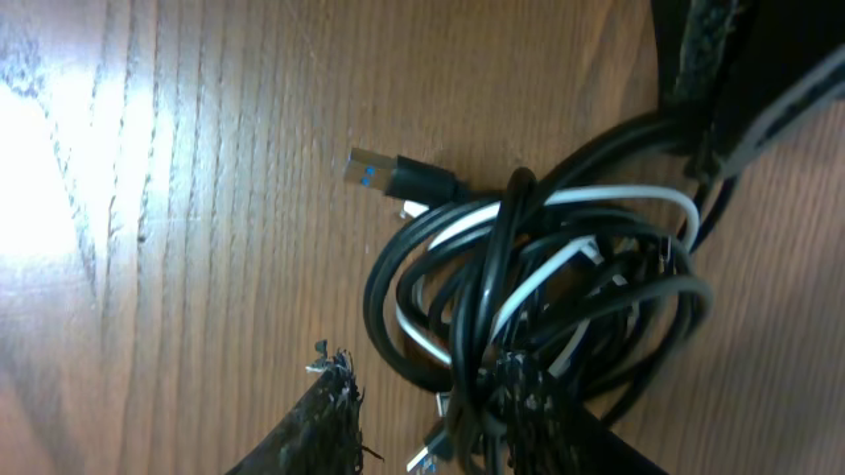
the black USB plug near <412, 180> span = 4.6 cm
